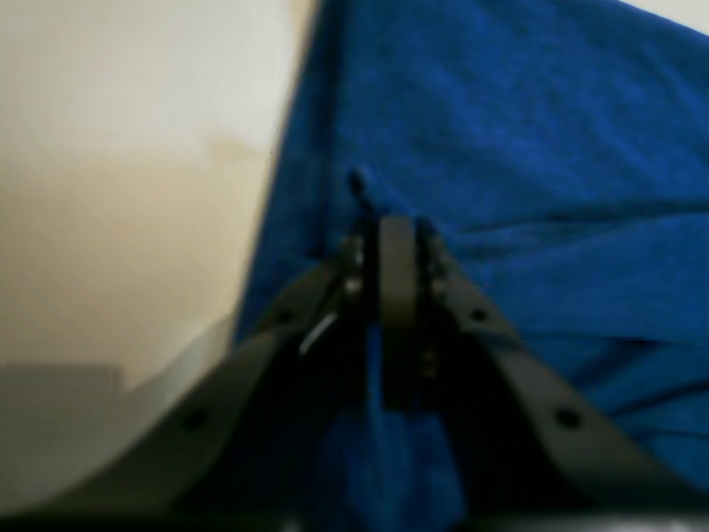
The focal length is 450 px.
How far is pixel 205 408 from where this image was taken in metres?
0.065

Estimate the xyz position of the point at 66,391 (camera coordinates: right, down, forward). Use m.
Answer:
(-0.085, 0.037, 0.139)

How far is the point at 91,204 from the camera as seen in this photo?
13.8 centimetres

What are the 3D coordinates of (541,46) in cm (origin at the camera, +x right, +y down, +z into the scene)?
(7.4, -8.7, 17.4)

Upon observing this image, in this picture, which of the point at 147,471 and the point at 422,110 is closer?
the point at 147,471

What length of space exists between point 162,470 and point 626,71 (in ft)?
0.685

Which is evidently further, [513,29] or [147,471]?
[513,29]

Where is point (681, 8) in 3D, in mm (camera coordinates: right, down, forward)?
(136, -107, 178)

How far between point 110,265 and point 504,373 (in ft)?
0.398

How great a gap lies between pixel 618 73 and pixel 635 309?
0.315 ft

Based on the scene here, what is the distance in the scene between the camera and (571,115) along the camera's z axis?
6.89 inches

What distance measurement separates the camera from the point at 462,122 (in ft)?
0.546

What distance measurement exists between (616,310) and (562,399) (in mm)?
122

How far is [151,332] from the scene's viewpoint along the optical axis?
0.468ft

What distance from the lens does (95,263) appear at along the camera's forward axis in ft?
0.458

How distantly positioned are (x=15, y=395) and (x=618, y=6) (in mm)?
250

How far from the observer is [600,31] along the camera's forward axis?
17.4 centimetres

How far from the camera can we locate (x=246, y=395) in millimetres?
67

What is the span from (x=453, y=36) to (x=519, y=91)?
0.033 m

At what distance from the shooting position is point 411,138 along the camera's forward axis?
16.7 cm

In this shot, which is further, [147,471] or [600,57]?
[600,57]
